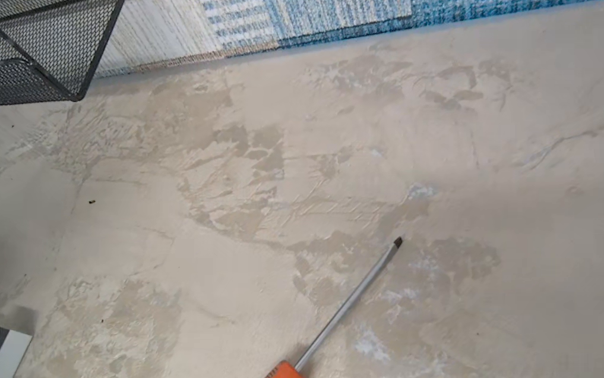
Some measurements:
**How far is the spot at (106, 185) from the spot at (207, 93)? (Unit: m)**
0.13 m or so.

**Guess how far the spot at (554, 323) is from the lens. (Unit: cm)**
That's 20 cm.

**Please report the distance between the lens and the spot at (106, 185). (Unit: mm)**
Maybe 396 mm.

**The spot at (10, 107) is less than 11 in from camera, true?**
No

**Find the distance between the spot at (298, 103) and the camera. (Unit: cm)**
It's roughly 36 cm from the lens.

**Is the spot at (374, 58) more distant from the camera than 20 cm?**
Yes

